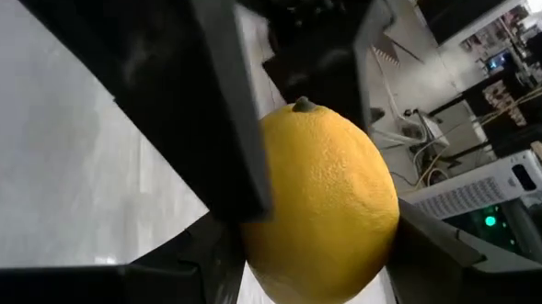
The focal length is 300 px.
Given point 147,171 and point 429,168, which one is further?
point 429,168

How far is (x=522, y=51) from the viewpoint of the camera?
2685mm

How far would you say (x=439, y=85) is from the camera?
451.2 centimetres

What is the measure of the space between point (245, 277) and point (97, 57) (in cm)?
23.7

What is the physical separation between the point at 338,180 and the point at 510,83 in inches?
141.52

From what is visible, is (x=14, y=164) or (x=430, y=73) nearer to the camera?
(x=14, y=164)

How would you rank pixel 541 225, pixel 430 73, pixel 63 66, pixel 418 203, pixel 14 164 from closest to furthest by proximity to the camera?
pixel 14 164 → pixel 63 66 → pixel 418 203 → pixel 541 225 → pixel 430 73

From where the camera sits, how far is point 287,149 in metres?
0.081

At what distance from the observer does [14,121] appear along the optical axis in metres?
0.204

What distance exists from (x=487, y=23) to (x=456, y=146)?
8.581 feet

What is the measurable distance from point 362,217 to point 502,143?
3602 millimetres

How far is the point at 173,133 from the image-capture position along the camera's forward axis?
2.48 inches

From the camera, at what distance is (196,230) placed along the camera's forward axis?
7.5 centimetres

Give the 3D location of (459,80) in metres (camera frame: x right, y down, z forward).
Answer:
(3.164, -1.204, 4.848)

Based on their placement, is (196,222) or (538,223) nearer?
(196,222)

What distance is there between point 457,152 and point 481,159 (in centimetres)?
24.2

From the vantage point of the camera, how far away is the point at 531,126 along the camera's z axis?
8.803 feet

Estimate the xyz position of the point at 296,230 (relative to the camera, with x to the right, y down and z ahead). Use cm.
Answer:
(0.7, 2.0, 7.5)

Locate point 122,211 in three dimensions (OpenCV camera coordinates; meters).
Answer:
(-0.108, 0.044, 0.220)

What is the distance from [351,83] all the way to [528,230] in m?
2.907

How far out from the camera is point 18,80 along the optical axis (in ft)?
0.713

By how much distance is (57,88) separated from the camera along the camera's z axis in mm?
231

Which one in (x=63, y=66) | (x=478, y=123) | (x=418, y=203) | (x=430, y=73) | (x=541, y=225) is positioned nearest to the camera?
(x=63, y=66)
